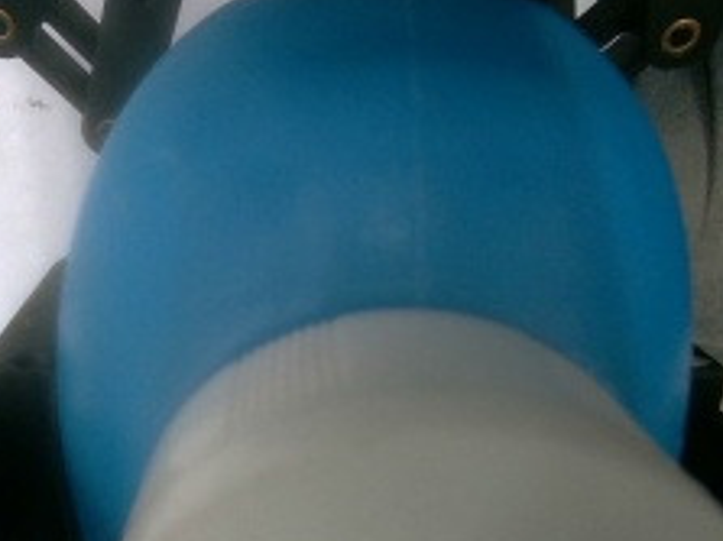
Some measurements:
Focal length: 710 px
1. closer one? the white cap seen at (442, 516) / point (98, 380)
white cap seen at (442, 516)
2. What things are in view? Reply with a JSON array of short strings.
["blue rounded container", "pale grey or white cap-like part", "black gripper parts", "light surface"]
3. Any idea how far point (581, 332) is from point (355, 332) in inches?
1.1
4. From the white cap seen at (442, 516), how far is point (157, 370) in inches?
1.6
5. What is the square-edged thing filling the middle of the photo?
It's rounded, not square-edged; it looks like a bottle.
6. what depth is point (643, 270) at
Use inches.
3.5
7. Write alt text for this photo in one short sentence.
Blurry close-up of a rounded, bottle-like object with black gripper parts around the edges.
